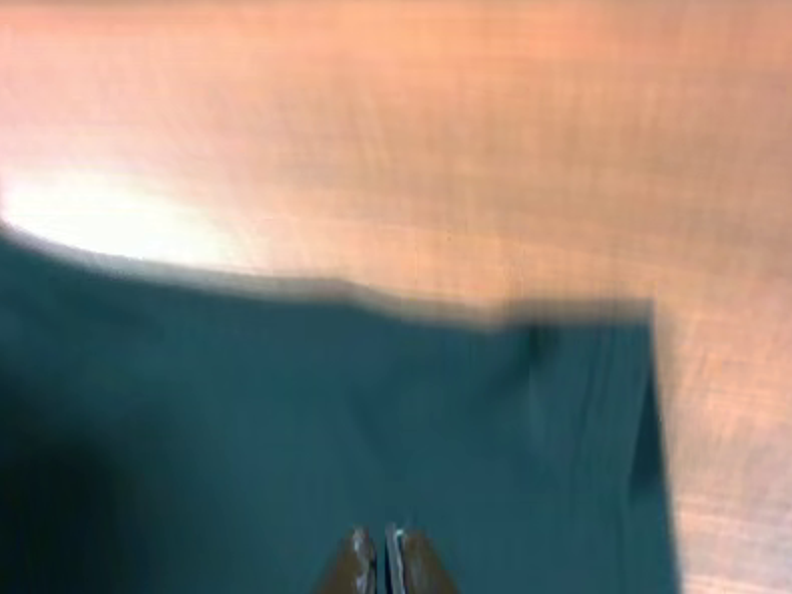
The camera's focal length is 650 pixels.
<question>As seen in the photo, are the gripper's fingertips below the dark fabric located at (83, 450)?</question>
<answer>yes</answer>
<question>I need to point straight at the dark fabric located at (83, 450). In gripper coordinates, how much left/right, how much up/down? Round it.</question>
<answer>left by 14 cm, then down by 10 cm</answer>
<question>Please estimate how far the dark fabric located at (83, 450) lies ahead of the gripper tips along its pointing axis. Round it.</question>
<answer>17 cm</answer>
